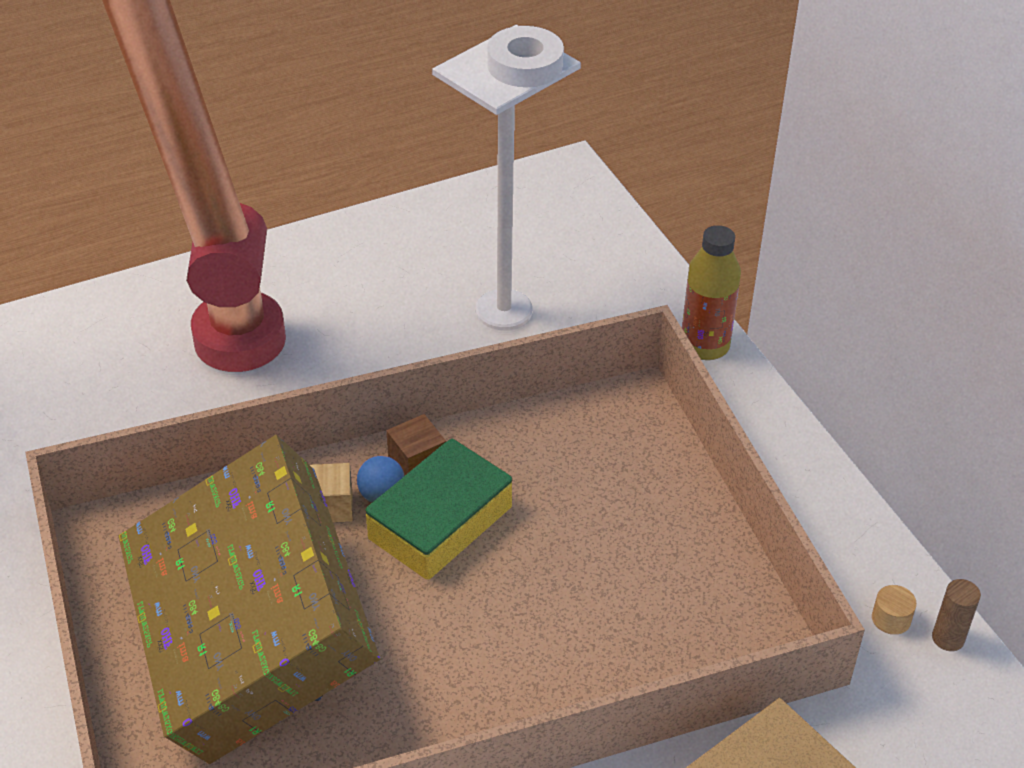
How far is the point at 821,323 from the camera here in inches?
81.11

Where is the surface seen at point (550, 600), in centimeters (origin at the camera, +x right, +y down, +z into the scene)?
(3.3, 18.4, 140.0)

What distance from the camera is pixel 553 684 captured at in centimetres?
133.9

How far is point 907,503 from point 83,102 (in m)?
2.161

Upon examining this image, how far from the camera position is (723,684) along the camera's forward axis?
127.9 centimetres

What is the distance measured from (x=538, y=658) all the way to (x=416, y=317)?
43.3 centimetres

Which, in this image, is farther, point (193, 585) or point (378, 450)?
point (378, 450)

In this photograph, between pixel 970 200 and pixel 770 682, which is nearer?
pixel 770 682

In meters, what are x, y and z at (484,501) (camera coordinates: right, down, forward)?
(-0.024, 0.102, 1.424)

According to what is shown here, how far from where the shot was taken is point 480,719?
131.5 cm

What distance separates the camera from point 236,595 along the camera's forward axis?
128.2cm

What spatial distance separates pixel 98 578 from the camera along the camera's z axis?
141.1 cm

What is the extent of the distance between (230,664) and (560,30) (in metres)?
2.667

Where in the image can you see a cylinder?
(894, 609)

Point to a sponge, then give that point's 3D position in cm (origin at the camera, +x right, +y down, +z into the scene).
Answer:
(439, 508), at (-6.3, 10.7, 141.8)

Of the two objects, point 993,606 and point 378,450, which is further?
point 993,606

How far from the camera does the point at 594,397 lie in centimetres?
157.2

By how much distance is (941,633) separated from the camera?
1.362 meters

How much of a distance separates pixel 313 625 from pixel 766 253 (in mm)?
1083
